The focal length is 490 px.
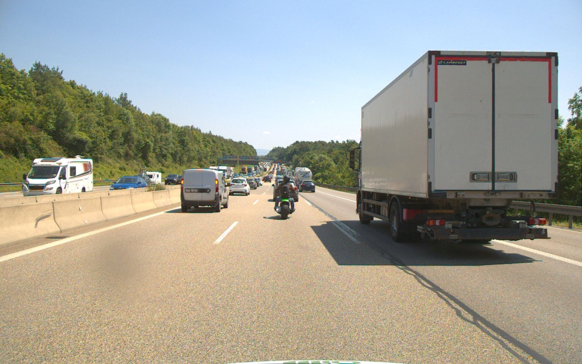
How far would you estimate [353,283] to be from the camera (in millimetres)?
7391

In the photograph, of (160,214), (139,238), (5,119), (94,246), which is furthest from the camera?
(5,119)

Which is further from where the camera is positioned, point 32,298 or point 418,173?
point 418,173

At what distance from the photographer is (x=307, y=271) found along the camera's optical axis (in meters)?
8.28

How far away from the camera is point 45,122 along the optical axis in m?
72.9

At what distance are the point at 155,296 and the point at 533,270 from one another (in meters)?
6.28

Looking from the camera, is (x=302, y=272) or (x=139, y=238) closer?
(x=302, y=272)

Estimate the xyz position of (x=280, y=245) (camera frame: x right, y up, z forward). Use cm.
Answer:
(-35, -148, 1146)

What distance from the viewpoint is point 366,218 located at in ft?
54.4

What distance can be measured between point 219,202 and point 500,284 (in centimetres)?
1630

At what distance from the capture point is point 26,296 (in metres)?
6.43

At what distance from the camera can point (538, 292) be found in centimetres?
681

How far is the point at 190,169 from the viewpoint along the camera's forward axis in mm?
22381

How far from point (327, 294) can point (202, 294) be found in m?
1.69

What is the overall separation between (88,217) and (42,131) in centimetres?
6712

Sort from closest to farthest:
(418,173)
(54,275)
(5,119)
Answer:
(54,275) < (418,173) < (5,119)

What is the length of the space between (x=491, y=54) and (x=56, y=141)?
80.4 m

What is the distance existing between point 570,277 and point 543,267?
766mm

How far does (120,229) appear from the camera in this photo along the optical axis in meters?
14.7

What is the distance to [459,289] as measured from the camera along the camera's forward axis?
7116mm

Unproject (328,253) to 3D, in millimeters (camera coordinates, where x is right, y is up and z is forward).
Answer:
(685, -1505, 10356)

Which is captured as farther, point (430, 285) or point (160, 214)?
point (160, 214)

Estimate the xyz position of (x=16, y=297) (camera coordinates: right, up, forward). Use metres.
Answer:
(-3.62, -1.46, 6.35)
